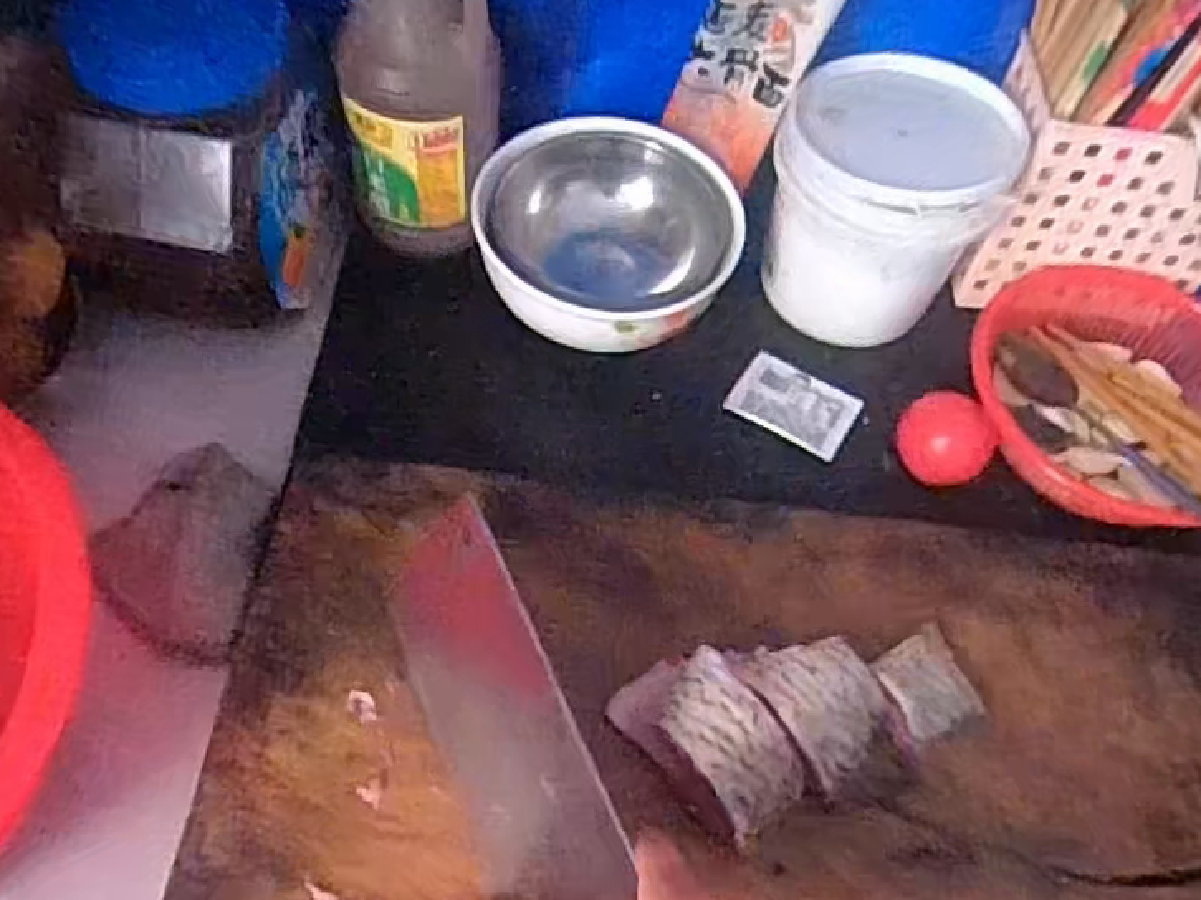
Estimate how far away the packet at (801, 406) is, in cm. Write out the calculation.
Endpoints: (738, 377), (848, 434)
True span: about 7.2 cm
Span in the image = sqrt((848 - 738)^2 + (434 - 377)^2) = 124 px
Focal length: about 1020 px
Depth = focal length * true span / span in the image = 1020 * 7.2 / 124 = 59.2 cm
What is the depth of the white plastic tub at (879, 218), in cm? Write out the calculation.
Endpoints: (883, 52), (883, 345)
True span: about 16.9 cm
Span in the image = 345 - 52 = 293 px
Depth = focal length * true span / span in the image = 1020 * 16.9 / 293 = 58.8 cm
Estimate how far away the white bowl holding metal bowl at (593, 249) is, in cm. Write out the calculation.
Endpoints: (472, 233), (747, 233)
True span: about 15.6 cm
Span in the image = 747 - 472 = 275 px
Depth = focal length * true span / span in the image = 1020 * 15.6 / 275 = 57.9 cm
